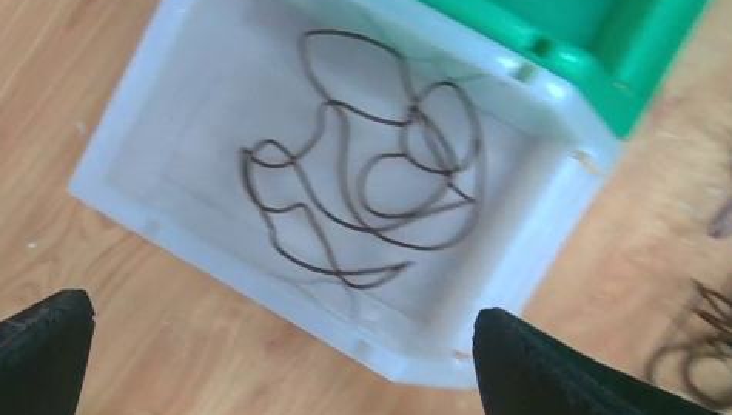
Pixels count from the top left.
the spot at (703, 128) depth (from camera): 316 mm
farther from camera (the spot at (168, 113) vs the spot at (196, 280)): the spot at (196, 280)
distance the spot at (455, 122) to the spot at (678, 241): 115 mm
